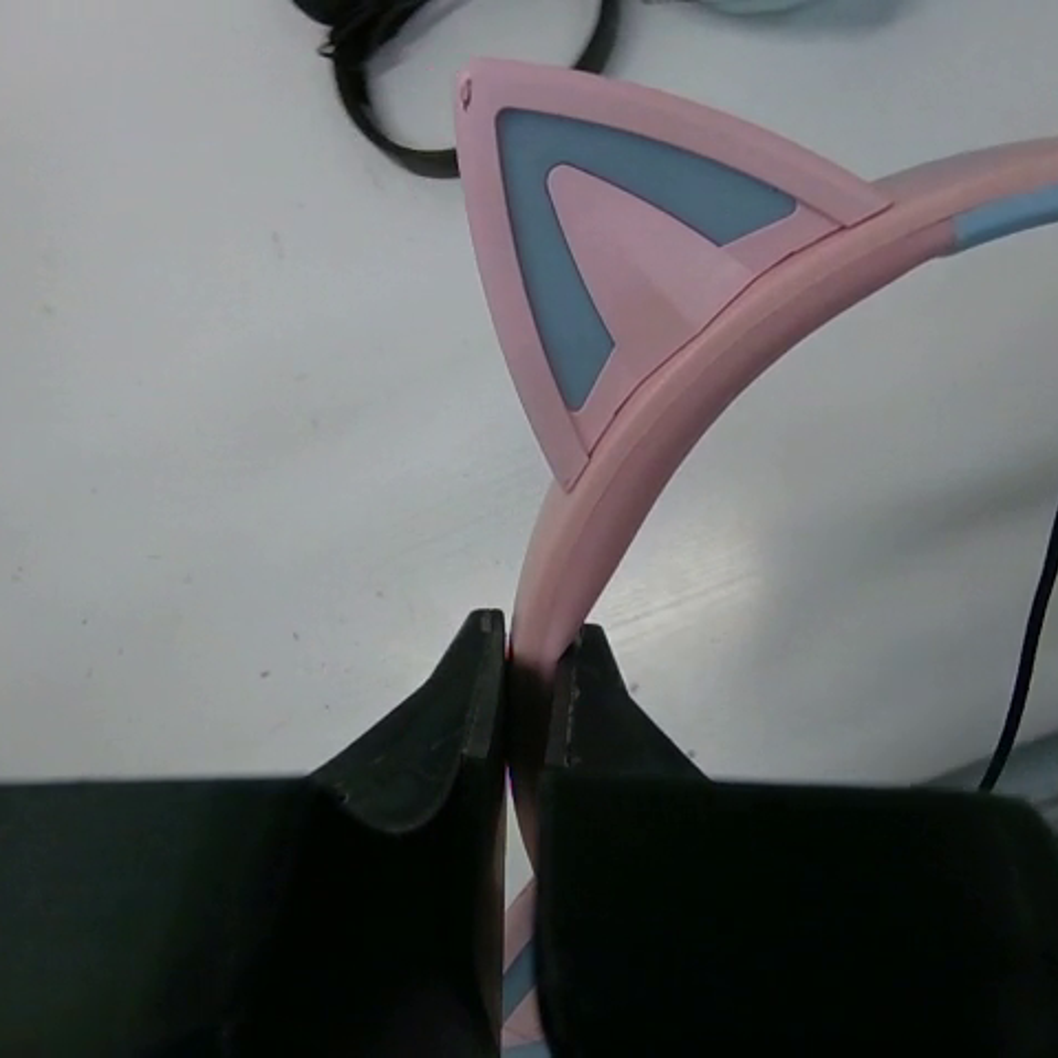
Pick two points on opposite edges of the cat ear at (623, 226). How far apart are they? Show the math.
Physical size ≈ 3.9 cm
Edges: (479, 62), (706, 320)
Size in the image = √((706 − 479)² + (320 − 62)²) = 344 px
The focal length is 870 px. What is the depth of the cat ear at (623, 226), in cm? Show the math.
Depth = focal length × physical size / size in the image = 870 × 3.9 / 344 = 9.9 cm
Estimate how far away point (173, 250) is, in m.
0.480
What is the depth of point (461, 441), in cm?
42.6
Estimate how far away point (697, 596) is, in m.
0.390
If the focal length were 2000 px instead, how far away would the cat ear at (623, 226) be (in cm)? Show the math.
Depth = focal length × physical size / size in the image = 2000 × 3.9 / 344 = 22.7 cm
